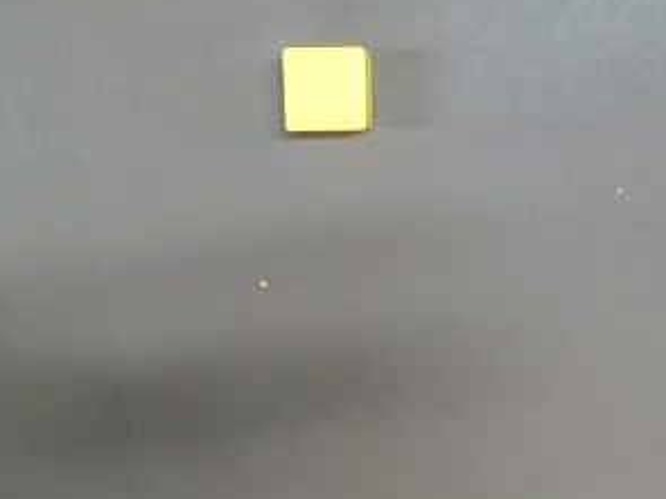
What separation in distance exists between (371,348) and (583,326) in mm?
145

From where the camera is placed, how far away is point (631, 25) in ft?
1.77

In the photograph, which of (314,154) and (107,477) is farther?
(107,477)

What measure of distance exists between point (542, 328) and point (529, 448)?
86mm

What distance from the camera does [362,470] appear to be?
0.61 m

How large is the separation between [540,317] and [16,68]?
38.1 centimetres

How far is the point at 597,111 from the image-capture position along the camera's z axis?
1.807 ft

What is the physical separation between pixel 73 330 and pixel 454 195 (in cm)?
27.6

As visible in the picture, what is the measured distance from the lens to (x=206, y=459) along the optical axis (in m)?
0.63

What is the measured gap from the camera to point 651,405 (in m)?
0.58

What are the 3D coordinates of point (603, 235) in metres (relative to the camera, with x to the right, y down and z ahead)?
(0.180, -0.009, 0.563)

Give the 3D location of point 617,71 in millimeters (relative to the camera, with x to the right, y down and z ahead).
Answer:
(183, -116, 545)

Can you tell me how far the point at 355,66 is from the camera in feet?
1.74

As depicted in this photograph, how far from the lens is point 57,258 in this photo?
0.62 metres

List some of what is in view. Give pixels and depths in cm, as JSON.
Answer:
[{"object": "yellow block", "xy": [323, 89], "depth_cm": 53.7}]

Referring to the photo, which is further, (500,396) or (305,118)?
(500,396)

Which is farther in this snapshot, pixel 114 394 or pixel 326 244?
pixel 114 394

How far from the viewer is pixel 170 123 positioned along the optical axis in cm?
59.3
